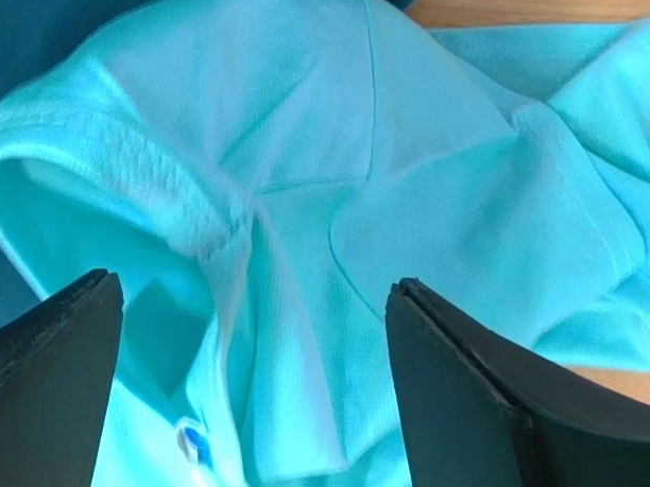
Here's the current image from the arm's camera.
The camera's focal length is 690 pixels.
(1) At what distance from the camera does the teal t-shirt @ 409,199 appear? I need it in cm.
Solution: 25.9cm
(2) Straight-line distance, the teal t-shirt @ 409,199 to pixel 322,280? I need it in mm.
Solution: 46mm
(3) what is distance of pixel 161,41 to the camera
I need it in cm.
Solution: 16.1cm
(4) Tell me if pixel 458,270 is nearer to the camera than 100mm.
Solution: no
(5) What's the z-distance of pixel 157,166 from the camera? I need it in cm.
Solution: 14.0cm
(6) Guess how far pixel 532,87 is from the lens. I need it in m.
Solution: 0.334m
